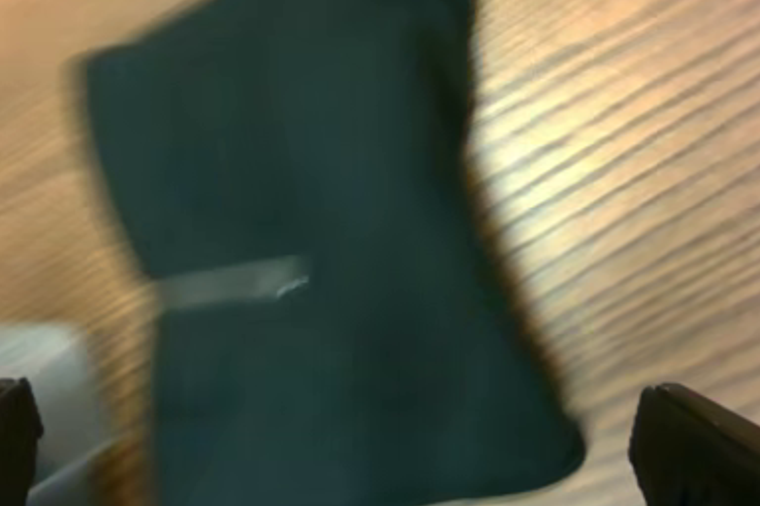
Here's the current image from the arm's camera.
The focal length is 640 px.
How much more forward travel do the fingers need to be level with the black garment near (355, 402) (cm)?
9.9 centimeters along the approach axis.

How far must I translate sideways so my jaws align with the black garment near (355, 402) (cm)?
0.7 centimeters right or so.

